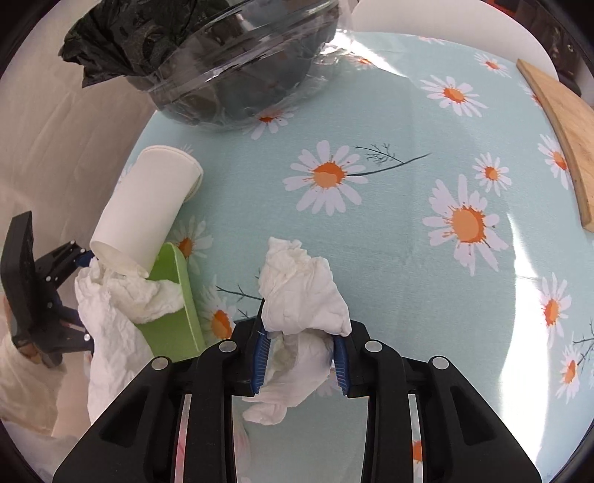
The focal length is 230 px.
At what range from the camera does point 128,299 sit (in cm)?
12.0

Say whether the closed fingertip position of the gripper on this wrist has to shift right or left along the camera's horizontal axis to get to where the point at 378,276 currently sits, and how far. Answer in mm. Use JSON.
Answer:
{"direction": "right", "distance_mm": 49}

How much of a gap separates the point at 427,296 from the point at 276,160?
0.150m

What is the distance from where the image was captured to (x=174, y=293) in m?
0.141

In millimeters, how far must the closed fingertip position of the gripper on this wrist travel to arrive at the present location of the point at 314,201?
75

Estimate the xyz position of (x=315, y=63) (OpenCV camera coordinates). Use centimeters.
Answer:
(1.7, -16.1, 15.2)

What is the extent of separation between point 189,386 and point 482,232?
181 millimetres

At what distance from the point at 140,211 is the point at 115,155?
494 millimetres

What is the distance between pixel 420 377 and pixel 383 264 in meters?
0.078

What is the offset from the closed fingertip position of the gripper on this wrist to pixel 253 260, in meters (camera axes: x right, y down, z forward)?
(-0.032, -0.027, 0.031)

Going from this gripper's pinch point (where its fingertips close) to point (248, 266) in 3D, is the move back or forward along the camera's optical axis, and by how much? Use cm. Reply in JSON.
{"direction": "forward", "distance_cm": 3.1}

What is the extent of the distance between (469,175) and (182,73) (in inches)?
8.49

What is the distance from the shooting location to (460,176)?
128mm

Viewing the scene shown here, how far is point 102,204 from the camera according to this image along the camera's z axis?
39.9 centimetres

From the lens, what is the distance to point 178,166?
140mm

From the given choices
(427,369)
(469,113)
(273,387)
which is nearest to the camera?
(427,369)

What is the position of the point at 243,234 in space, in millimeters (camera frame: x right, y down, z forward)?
(-39, -9, 168)

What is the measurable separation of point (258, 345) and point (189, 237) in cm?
13.7

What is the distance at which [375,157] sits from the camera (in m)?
0.151

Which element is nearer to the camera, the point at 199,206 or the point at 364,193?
the point at 364,193

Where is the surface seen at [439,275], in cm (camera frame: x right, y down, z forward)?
(8.8, 1.7, 12.0)

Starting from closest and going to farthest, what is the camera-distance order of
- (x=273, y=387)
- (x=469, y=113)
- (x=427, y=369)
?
(x=427, y=369) → (x=273, y=387) → (x=469, y=113)

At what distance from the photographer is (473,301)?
4.25 inches

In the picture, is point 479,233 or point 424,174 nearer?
point 479,233

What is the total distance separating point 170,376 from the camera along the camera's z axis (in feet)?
0.206

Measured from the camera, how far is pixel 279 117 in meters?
0.190
